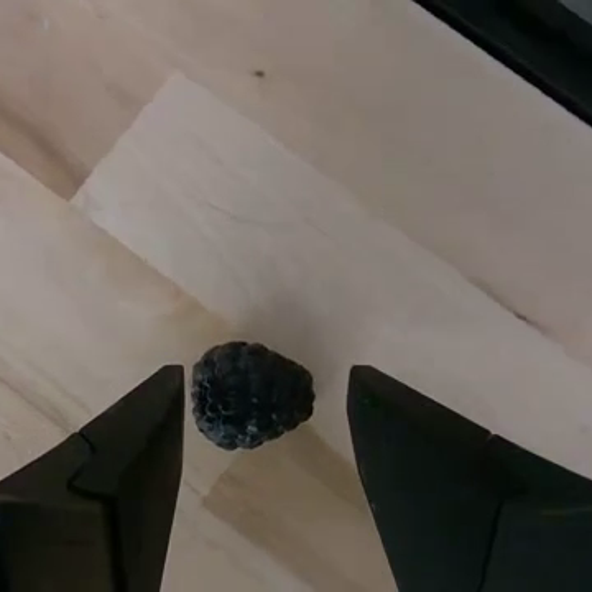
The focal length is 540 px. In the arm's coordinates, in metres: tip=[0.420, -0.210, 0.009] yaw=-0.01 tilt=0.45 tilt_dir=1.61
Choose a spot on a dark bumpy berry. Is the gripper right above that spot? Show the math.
Dark bumpy berry: pixel (250, 388)
Going straight down, the gripper lands at: (276, 393)
Error right in the image ≈ -0.005 m
Error up in the image ≈ 0.001 m
Image right, in the arm's axes = (cos(yaw), sin(yaw)) = (cos(-0.01), sin(-0.01)) = (1.000, -0.010)
Image up, in the arm's axes = (-sin(yaw), cos(yaw)) = (0.010, 1.000)
Move = error right × image right + error up × image up = -0.005 × (1.000, -0.010) + 0.001 × (0.010, 1.000) = (-0.005, 0.001) m
Target = tip + move = (0.420, -0.210) + (-0.005, 0.001) = (0.415, -0.209) m
Length of the move = √((-0.005)² + 0.001²) = 0.005 m
Lined up (within 0.02 m)? 0.005 < 0.02, so yes
